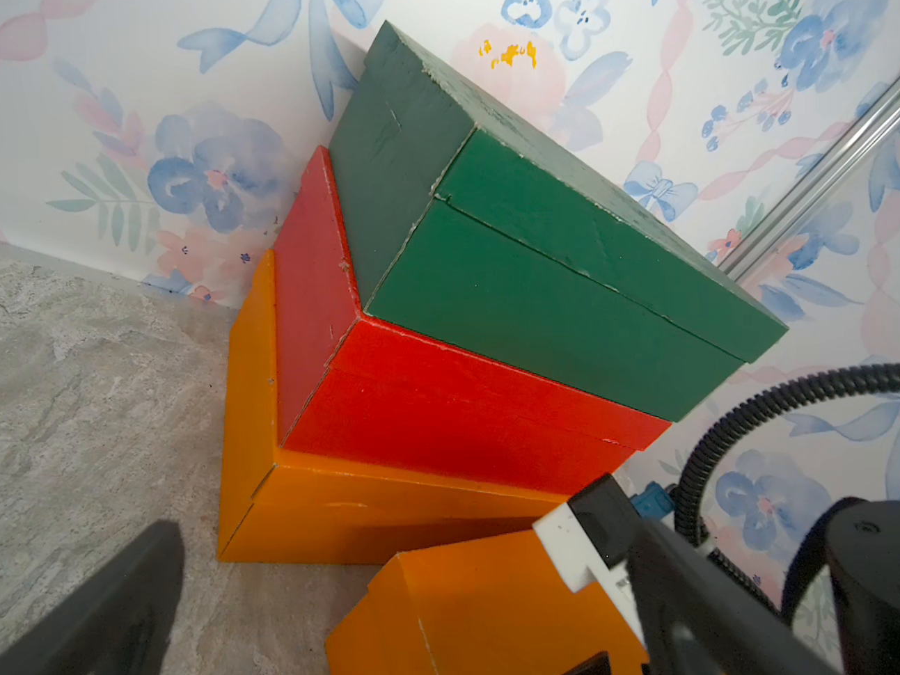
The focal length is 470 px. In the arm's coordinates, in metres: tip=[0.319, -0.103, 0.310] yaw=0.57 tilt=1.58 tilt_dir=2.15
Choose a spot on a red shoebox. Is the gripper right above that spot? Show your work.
Red shoebox: at (388, 396)
Where the gripper would land: below the picture
Error right in the picture: about 0.046 m
Error up in the picture: about 0.179 m
Picture right, in the arm's axes = (cos(yaw), sin(yaw)) = (cos(0.57), sin(0.57)) = (0.842, 0.540)
Picture up, in the arm's axes = (-sin(yaw), cos(yaw)) = (-0.540, 0.842)
Move = error right * picture right + error up * picture up = 0.046 * (0.842, 0.540) + 0.179 * (-0.540, 0.842) = (-0.058, 0.176) m
Goal = tip + move = (0.319, -0.103) + (-0.058, 0.176) = (0.261, 0.073) m
Length of the move = sqrt((-0.058)^2 + 0.176^2) = 0.185 m
Lined up (within 0.02 m)? 0.185 >= 0.02, so no
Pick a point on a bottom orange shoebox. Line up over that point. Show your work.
Bottom orange shoebox: at (305, 509)
Where the gripper would land: below the picture
Error right in the picture: about 0.040 m
Error up in the picture: about 0.173 m
Picture right, in the arm's axes = (cos(yaw), sin(yaw)) = (cos(0.57), sin(0.57)) = (0.842, 0.540)
Picture up, in the arm's axes = (-sin(yaw), cos(yaw)) = (-0.540, 0.842)
Move = error right * picture right + error up * picture up = 0.040 * (0.842, 0.540) + 0.173 * (-0.540, 0.842) = (-0.060, 0.167) m
Goal = tip + move = (0.319, -0.103) + (-0.060, 0.167) = (0.259, 0.064) m
Length of the move = sqrt((-0.060)^2 + 0.167^2) = 0.177 m
Already lined up (within 0.02 m)? 0.177 >= 0.02, so no
